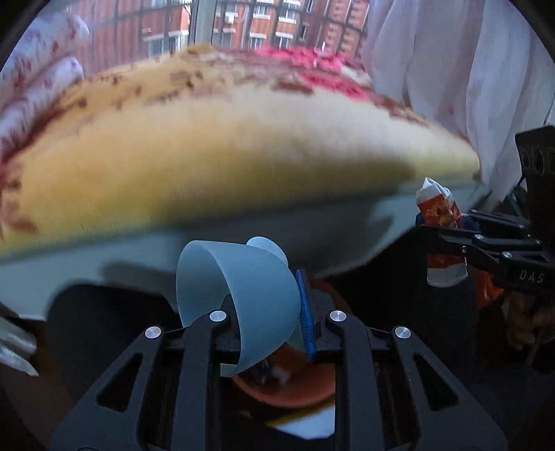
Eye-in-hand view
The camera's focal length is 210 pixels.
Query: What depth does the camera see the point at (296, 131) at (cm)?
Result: I'd estimate 19.8 centimetres.
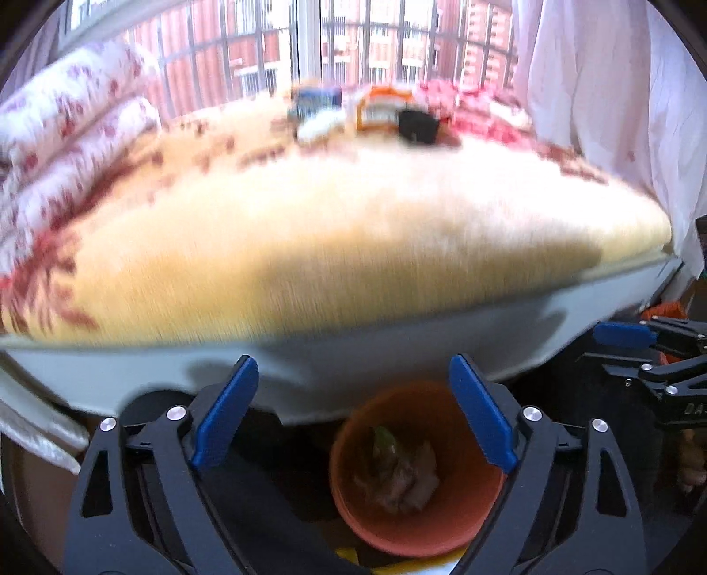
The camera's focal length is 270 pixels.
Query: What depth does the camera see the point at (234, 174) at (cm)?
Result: I'd estimate 25.0 centimetres.
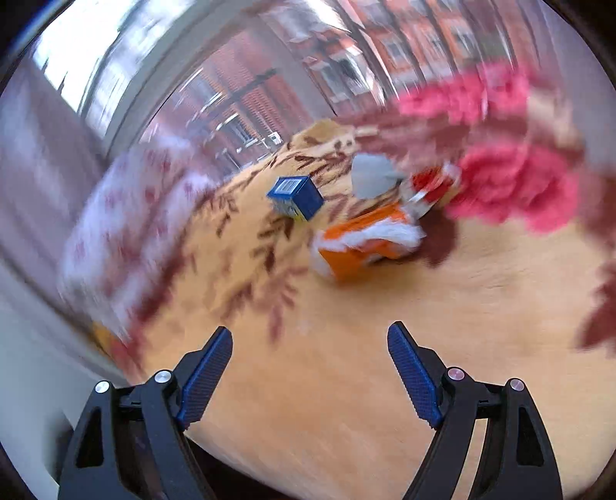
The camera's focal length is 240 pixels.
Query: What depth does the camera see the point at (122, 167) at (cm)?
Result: I'd estimate 48.7 centimetres.
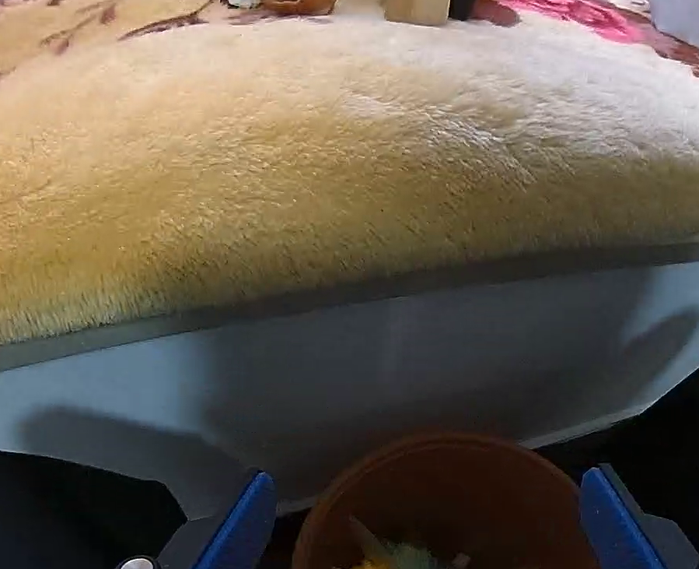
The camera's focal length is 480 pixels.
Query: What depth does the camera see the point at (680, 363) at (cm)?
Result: I'd estimate 42.6 centimetres.
